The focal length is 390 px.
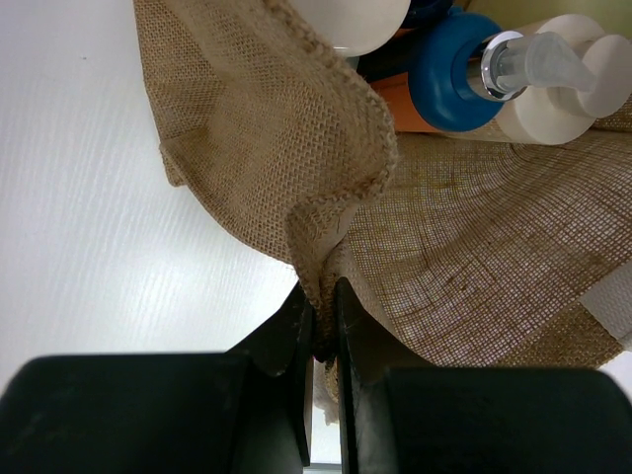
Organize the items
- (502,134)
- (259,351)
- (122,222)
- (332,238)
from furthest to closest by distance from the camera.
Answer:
1. (122,222)
2. (502,134)
3. (332,238)
4. (259,351)

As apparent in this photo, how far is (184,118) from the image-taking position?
10.64 inches

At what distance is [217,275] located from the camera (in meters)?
0.32

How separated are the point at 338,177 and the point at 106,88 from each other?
0.691ft

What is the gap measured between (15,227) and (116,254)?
0.07m

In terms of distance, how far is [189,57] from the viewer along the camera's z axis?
256 mm

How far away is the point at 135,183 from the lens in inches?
11.08

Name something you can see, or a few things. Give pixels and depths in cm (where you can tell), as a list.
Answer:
- white worktop (90, 218): 27.9 cm
- canvas bag (258, 148)

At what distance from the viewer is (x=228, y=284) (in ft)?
1.05

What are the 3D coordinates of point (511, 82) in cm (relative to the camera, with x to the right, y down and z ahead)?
(8.0, -6.5, 16.1)

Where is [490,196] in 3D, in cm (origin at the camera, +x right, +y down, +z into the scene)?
(12.8, -3.2, 29.1)

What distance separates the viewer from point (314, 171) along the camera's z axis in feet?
0.48

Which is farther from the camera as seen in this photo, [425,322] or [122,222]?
[122,222]

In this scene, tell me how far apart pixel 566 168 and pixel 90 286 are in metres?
0.35

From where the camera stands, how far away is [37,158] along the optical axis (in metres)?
0.26

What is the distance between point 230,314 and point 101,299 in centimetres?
10.0

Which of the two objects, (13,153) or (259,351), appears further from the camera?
(13,153)

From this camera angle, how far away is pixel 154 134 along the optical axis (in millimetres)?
277
